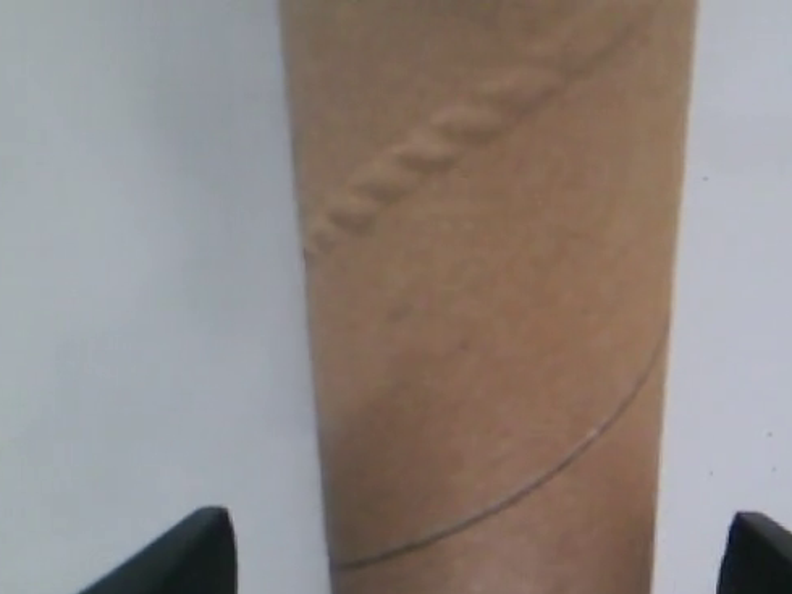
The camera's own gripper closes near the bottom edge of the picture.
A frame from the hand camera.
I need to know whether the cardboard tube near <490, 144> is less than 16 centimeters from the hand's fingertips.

Yes.

